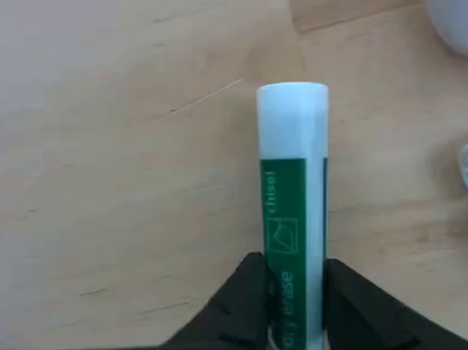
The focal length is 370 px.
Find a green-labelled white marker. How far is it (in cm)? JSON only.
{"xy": [292, 101], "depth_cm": 8.6}
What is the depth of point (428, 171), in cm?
10.9
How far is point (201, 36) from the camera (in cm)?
9.9
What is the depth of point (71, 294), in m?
0.108
